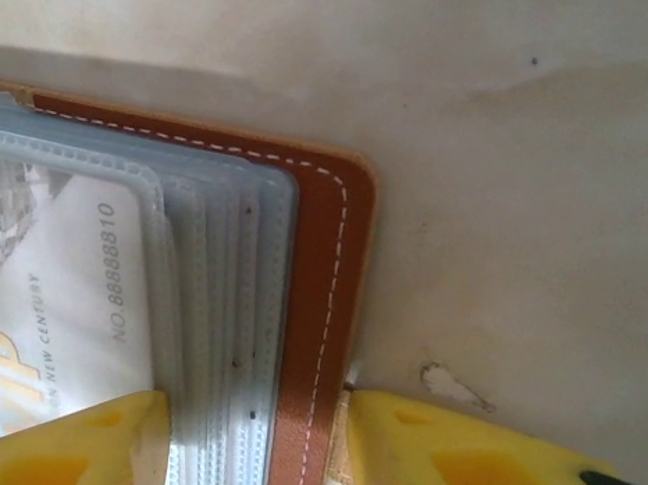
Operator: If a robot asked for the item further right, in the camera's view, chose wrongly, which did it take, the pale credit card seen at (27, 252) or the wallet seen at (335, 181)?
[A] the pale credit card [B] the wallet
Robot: [A]
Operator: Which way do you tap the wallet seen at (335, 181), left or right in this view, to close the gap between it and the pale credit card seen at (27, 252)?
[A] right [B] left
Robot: [B]
